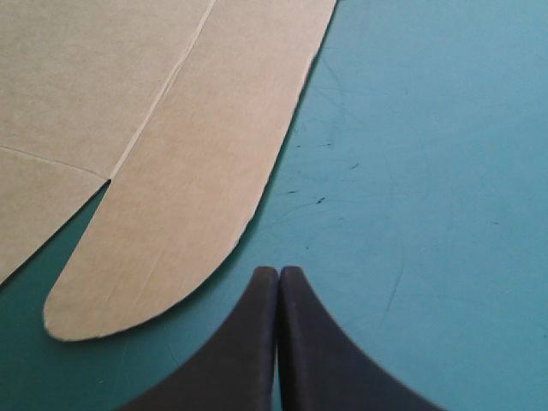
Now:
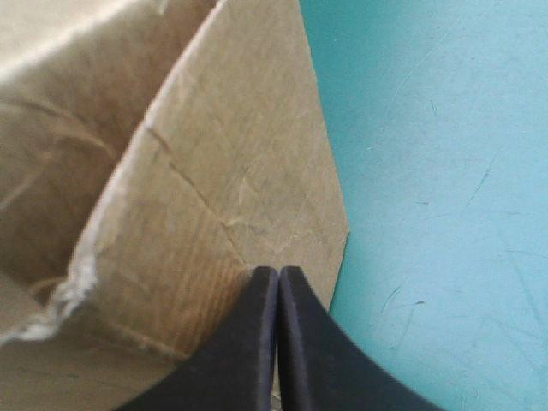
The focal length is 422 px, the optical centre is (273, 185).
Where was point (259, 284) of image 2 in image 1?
on the gripper
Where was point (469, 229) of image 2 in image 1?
[290, 40]
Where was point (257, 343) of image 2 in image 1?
on the gripper
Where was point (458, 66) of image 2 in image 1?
out of view
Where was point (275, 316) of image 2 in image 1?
on the gripper
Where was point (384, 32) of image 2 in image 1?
out of view
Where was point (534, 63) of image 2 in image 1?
out of view
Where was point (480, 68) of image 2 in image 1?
out of view
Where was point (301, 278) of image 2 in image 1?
on the gripper
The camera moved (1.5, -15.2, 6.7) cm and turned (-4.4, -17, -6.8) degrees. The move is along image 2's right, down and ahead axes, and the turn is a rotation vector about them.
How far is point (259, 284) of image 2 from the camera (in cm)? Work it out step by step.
Same point in image 1: it moves with the camera, so can't triangulate
Depth by eye ≈ 10.4 cm
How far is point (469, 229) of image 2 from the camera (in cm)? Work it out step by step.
Same point in image 1: (290, 40)
Lens distortion: small
Corrected for the turn = (290, 40) rotated by (4.4, 17, 6.8) degrees = (445, 3)
Disparity in y = 3 − 229 = -226 px
Pixels from centre = 3 − 185 = -182 px
Depth = (focal length × move down − pixels from centre × move ahead) / disparity = (422 × (-15.2) − (-182) × 6.7) / (-226) = (-6414.4 − (-1219.4)) / (-226) = -5195 / (-226) = 23.0 cm
